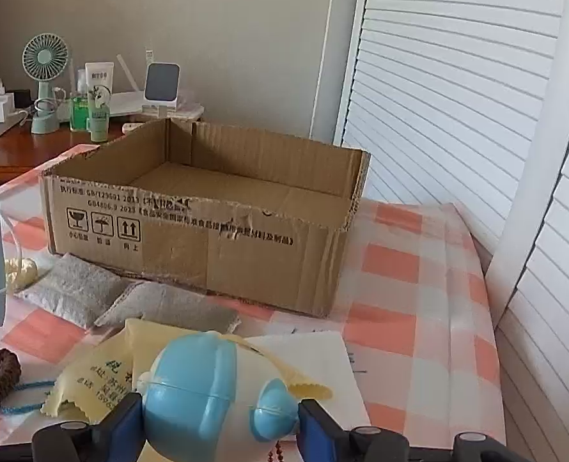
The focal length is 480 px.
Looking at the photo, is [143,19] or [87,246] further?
[143,19]

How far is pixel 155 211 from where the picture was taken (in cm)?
34.6

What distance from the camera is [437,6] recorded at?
2.224 feet

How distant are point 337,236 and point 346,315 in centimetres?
7.8

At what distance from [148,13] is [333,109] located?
50.3 centimetres

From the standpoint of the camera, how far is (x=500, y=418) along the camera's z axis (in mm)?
289

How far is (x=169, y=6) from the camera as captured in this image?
3.291 feet

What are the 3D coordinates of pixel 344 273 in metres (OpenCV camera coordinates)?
(0.055, 0.037, 0.429)

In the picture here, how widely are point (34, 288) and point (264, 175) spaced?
0.319 m

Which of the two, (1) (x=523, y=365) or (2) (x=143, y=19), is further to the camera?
(2) (x=143, y=19)

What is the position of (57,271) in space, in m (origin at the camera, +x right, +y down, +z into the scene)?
(-0.180, 0.029, 0.348)

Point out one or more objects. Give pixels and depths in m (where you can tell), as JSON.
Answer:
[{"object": "white folded sheet", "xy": [316, 363]}, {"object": "small fan", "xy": [45, 79], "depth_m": 0.849}]

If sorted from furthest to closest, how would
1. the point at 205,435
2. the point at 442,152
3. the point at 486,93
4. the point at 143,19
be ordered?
the point at 143,19 > the point at 442,152 > the point at 486,93 > the point at 205,435

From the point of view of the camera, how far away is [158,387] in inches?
4.69

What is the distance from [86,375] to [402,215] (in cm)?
42.2

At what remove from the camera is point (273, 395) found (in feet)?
0.401

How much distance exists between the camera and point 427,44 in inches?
28.35

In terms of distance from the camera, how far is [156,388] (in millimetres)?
119
